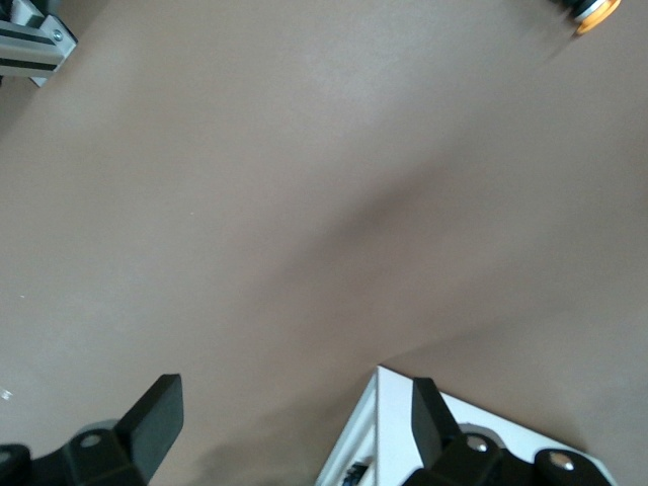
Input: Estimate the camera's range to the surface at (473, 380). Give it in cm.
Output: 55.1cm.
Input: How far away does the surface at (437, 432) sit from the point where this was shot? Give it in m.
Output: 0.114m.
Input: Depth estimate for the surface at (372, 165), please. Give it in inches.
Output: 18.4in.
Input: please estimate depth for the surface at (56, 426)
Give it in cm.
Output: 68.7cm.
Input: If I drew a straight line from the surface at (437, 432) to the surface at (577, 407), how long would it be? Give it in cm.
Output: 56.6cm.
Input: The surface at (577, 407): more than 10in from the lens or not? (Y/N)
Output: Y.
